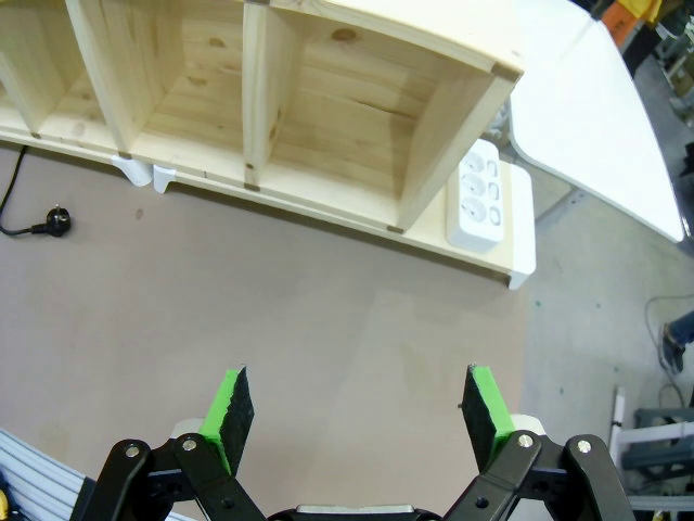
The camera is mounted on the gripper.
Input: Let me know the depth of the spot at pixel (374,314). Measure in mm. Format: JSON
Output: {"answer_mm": 513}
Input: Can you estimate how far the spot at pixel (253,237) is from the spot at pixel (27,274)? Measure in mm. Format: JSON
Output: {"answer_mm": 343}
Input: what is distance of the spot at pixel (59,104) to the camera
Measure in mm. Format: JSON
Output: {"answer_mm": 453}
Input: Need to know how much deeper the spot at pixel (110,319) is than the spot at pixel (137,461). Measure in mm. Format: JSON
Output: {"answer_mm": 354}
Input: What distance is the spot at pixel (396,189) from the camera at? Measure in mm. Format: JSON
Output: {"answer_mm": 509}
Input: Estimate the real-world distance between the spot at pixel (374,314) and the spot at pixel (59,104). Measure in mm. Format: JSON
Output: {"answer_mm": 579}
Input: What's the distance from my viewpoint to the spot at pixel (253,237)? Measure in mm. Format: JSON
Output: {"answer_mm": 516}
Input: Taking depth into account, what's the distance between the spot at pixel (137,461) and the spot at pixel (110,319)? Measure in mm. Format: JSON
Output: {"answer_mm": 433}
